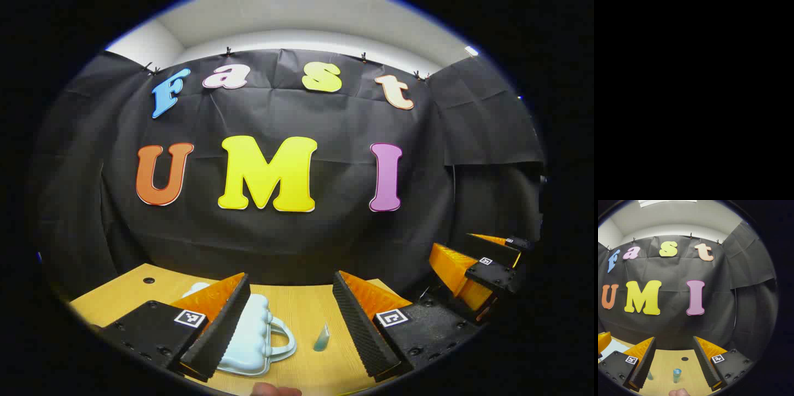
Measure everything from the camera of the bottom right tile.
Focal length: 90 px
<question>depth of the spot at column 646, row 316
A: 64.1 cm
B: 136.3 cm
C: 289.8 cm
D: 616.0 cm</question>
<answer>A</answer>
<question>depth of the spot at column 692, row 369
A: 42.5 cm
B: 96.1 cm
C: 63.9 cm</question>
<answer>A</answer>
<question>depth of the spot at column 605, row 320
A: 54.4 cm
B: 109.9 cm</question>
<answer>A</answer>
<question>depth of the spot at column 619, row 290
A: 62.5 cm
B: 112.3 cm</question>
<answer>A</answer>
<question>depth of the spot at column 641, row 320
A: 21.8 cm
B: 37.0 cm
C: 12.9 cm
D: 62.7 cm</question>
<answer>D</answer>
